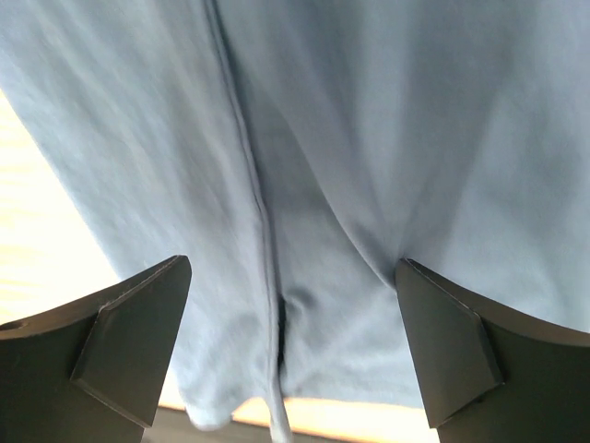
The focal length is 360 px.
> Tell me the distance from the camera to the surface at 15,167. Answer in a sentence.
The depth of the surface at 15,167 is 17.7 centimetres.
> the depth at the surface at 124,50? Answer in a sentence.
The z-distance from the camera to the surface at 124,50 is 13.3 centimetres.
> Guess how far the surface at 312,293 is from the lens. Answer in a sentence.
The depth of the surface at 312,293 is 18.0 centimetres.
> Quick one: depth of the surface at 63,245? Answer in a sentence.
The estimated depth of the surface at 63,245 from the camera is 20.5 centimetres.
